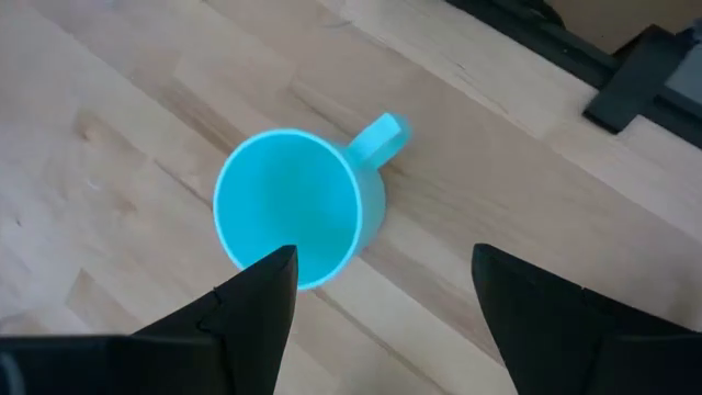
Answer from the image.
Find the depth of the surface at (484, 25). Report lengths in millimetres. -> 234 millimetres.
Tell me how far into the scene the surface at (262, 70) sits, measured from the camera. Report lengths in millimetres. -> 281 millimetres.
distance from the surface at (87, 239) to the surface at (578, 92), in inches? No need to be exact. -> 17 inches.
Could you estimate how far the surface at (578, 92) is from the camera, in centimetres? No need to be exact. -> 22 centimetres.
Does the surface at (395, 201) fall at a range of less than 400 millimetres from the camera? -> Yep.
